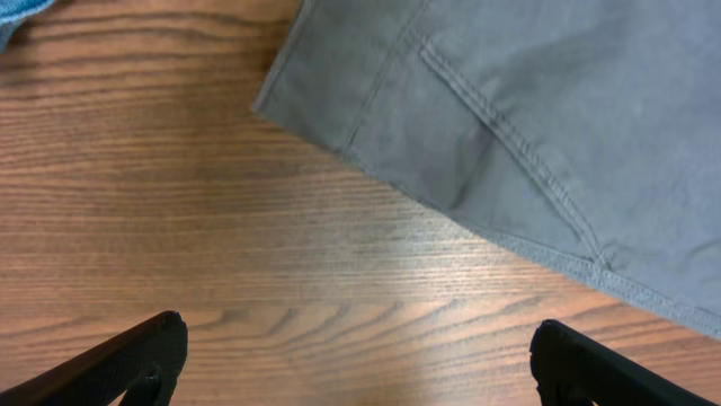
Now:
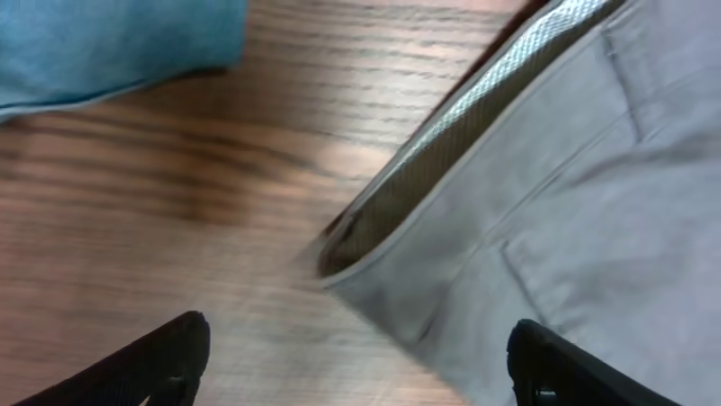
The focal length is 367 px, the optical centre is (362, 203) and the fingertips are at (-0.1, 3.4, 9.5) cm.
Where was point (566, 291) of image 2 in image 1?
[496, 85]
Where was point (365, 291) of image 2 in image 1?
[283, 111]
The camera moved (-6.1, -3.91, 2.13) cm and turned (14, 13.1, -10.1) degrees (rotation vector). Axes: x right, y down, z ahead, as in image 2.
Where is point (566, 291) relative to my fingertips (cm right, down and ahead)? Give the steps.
In image 1: (496, 85)
Lens distortion: small
Without the rotation = (496, 85) rotated by (-14, -13.1, 10.1) degrees = (413, 198)
Shift in x = 413 - 566 = -153 px
Pixels from centre = 413 - 362 = 51 px
Depth = (focal length * move right - pixels from centre * move ahead) / shift = (367 * (-6.1) - 51 * 2.13) / (-153) = (-2238.7 - 108.63) / (-153) = -2347.33 / (-153) = 15.3 cm
Right of the camera = (x - centre x) * depth / focal length = (566 - 362) * 15.3 / 367 = 8.5 cm
Down from the camera = (y - centre y) * depth / focal length = (291 - 203) * 15.3 / 367 = 3.7 cm
From the fingertips = (right, down, depth) - fingertips = (8.5, 3.7, 15.3) - (-0.1, 3.4, 9.5) = (8.6, 0.3, 5.8) cm
Is that point where the fingertips would close? no
